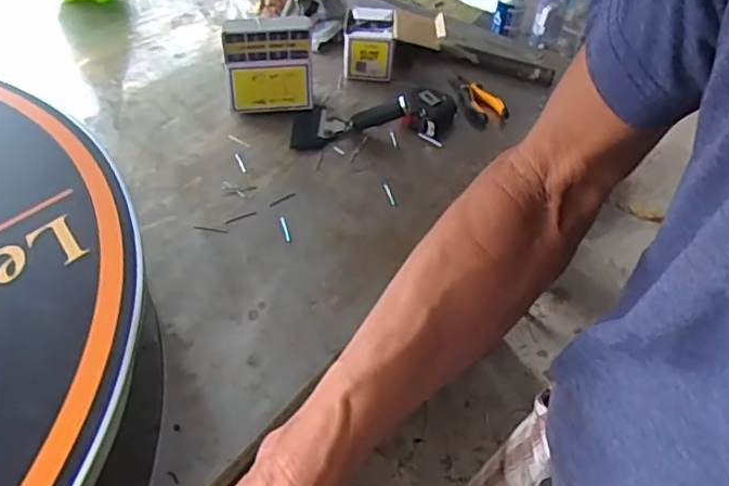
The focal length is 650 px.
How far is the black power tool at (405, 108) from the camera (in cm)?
98.5
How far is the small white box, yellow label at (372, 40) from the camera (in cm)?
113.4
